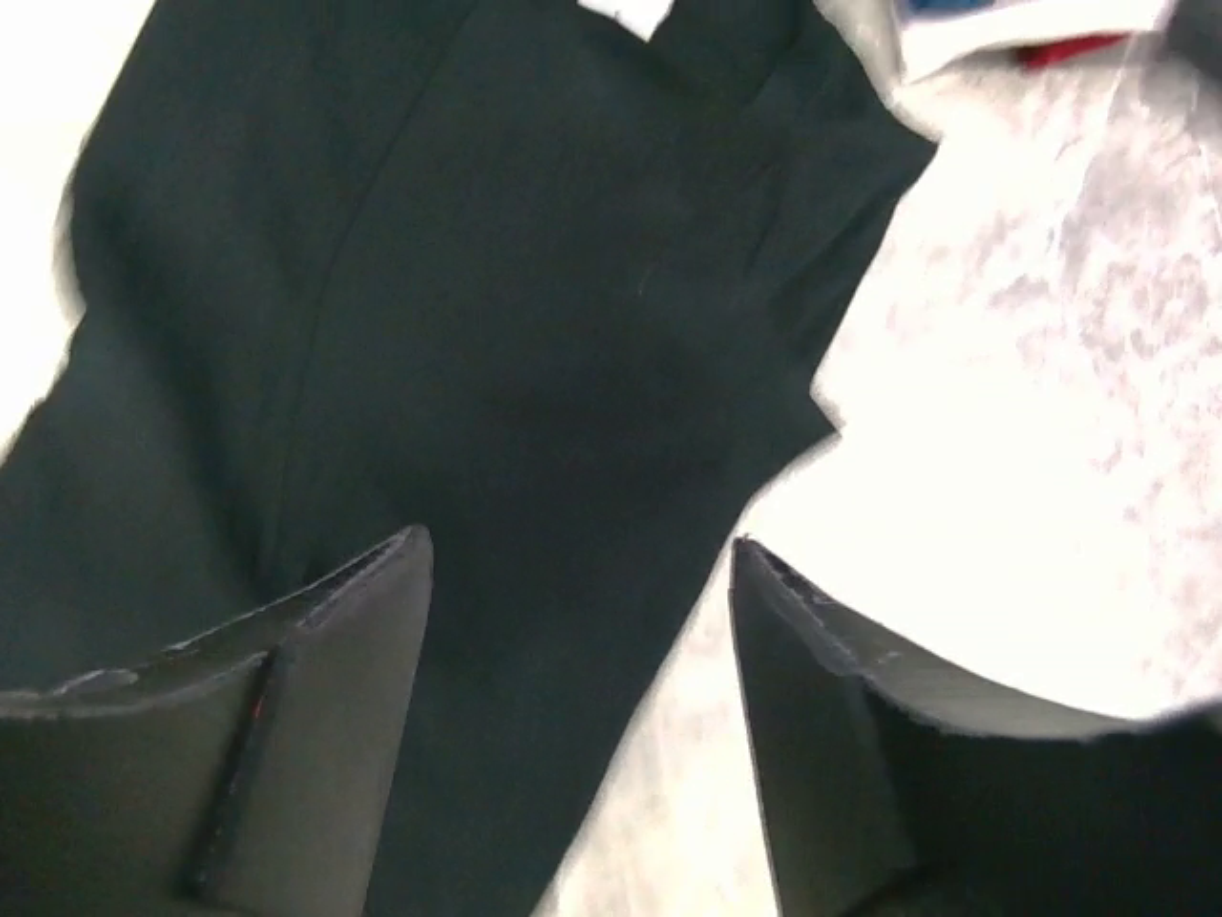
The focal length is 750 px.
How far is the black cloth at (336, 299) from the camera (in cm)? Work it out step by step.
Real size ≈ 26.9 cm
Edges: (87, 143), (721, 541)
Size in the image = √((721 − 87)² + (541 − 143)²) = 749 px
Depth = focal length × real size / size in the image = 750 × 26.9 / 749 = 26.9 cm
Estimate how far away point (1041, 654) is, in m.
0.402
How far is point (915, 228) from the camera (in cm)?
35.1
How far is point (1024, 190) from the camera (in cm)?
37.2
